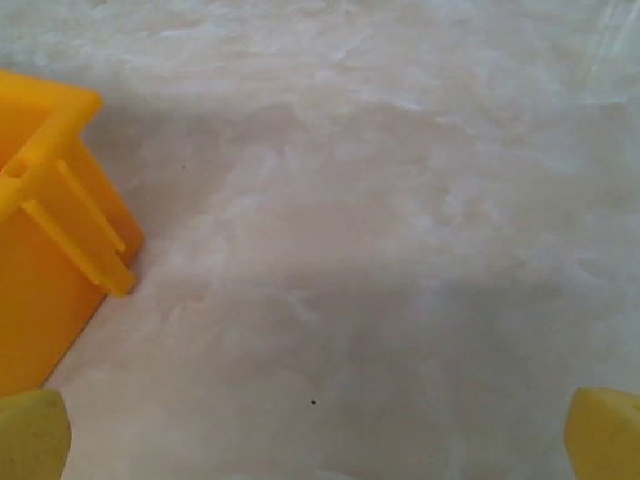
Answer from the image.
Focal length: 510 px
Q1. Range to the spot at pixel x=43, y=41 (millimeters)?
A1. 312mm

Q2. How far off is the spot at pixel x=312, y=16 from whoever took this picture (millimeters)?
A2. 302mm

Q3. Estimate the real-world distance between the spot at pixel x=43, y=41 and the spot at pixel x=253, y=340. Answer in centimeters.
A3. 25.1cm

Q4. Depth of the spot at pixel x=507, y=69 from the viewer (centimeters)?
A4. 26.3cm

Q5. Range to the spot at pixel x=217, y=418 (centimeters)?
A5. 17.7cm

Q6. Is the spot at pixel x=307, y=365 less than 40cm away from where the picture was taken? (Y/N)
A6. Y

